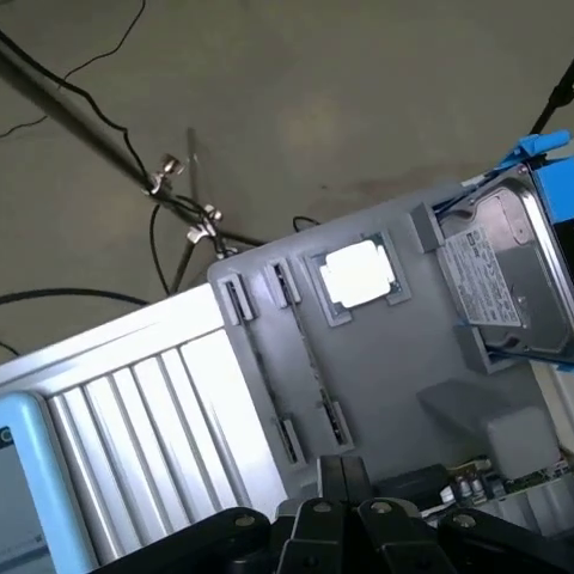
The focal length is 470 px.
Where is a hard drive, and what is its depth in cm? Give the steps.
Pixel: (500, 256)
Edge pixels: (475, 190), (539, 357)
Size in pixels = √((539 − 475)² + (357 − 190)²) = 179 px
Actual size ≈ 10.1 cm
Depth = focal length × actual size / size in pixels = 470 × 10.1 / 179 = 26.5 cm
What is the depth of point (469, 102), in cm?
125.9
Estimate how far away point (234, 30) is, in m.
1.25
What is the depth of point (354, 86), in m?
1.26
